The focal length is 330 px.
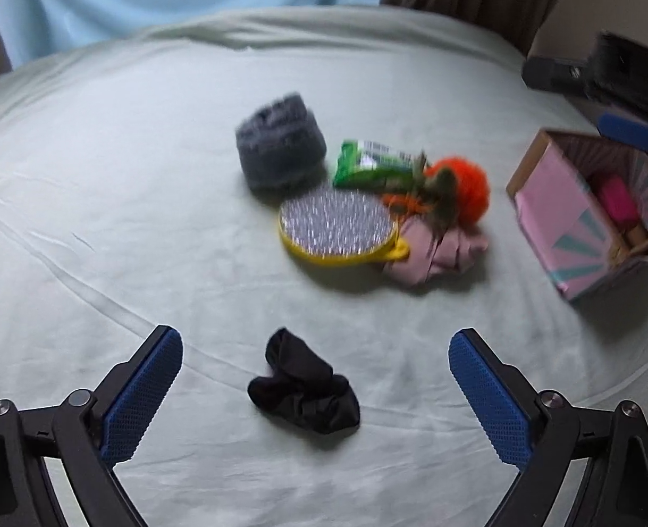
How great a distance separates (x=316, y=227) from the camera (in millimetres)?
274

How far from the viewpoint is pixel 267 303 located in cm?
25.5

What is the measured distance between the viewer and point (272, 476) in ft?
0.611

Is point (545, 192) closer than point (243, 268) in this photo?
No

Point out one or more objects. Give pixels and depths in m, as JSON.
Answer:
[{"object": "crumpled black cloth", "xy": [304, 391], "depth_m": 0.201}, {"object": "pink cloth", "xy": [434, 253], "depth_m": 0.276}, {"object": "orange pompom", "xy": [466, 186], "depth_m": 0.269}, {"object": "open cardboard box", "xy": [567, 210], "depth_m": 0.266}, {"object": "grey fuzzy hat", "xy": [278, 149], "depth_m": 0.275}, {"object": "pale green bed sheet", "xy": [51, 232], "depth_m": 0.249}]

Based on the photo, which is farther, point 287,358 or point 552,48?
point 552,48

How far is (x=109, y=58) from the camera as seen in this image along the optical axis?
0.437m

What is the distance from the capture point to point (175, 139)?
13.21 inches

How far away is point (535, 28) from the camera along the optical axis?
2.122ft

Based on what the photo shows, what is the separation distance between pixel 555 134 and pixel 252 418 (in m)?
0.411

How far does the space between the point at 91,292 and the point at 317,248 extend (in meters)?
0.201

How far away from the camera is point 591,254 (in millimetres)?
245

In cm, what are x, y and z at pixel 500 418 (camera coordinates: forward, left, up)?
(7.1, -4.7, -4.2)

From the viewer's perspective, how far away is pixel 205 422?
0.654 feet

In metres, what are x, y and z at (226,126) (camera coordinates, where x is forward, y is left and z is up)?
(0.355, 0.116, 0.163)

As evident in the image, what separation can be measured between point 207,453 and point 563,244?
1.230 feet

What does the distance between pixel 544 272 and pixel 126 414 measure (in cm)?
38.1

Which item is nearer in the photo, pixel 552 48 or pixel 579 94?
pixel 579 94
